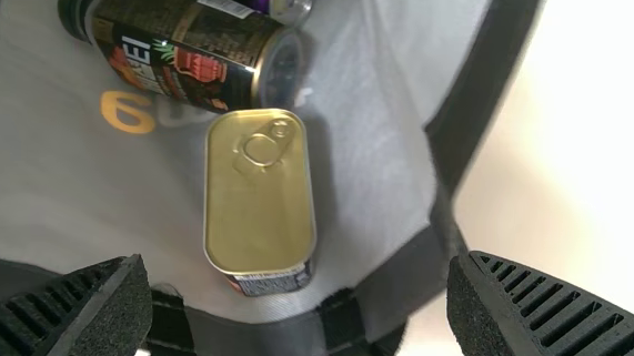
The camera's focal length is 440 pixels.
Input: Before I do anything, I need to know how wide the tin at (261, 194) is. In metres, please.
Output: About 0.058 metres.
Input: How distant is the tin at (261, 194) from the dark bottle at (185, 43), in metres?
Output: About 0.106 metres.
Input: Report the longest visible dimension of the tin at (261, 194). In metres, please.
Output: About 0.107 metres.
